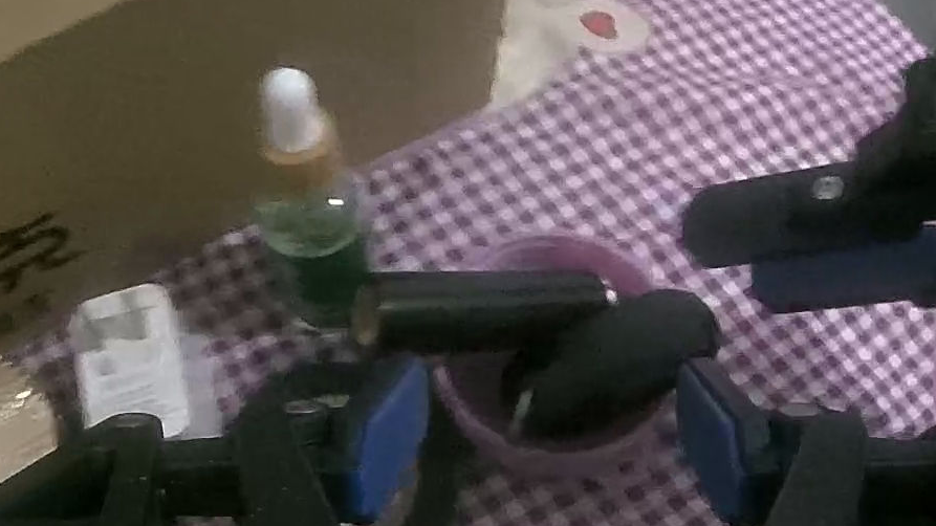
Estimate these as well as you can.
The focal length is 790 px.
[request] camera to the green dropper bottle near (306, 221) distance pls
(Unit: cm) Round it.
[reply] The depth is 19 cm.
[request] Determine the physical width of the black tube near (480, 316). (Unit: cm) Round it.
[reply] Around 2 cm across.
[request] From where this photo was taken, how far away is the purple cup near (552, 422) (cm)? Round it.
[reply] 20 cm.
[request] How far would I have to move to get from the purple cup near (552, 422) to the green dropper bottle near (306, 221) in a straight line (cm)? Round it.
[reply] 8 cm or so.
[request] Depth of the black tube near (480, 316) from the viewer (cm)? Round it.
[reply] 20 cm or so.
